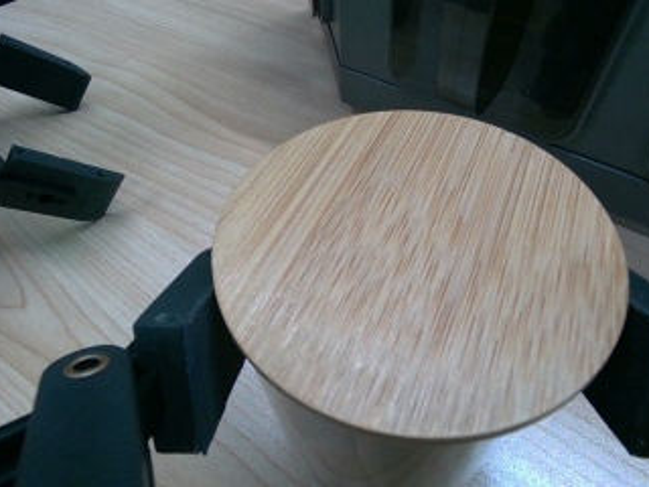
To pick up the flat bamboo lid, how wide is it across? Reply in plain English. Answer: In reality, the flat bamboo lid is 5.7 cm wide.
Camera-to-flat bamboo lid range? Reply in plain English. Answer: The scene depth at the flat bamboo lid is 6.1 cm.
